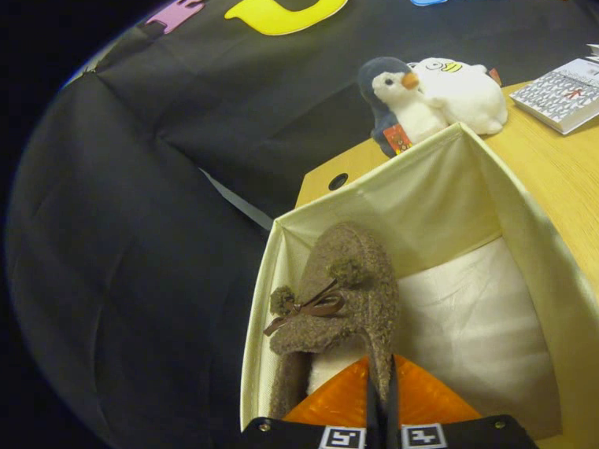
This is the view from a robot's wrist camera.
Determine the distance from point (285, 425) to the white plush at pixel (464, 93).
463 mm.
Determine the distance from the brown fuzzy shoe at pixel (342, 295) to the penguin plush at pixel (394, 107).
343 mm.
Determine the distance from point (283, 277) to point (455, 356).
192 mm.
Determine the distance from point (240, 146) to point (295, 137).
183 mm.
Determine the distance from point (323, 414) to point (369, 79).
422 mm.
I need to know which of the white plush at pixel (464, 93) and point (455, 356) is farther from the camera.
The white plush at pixel (464, 93).
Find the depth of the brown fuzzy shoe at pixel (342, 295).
140 mm.
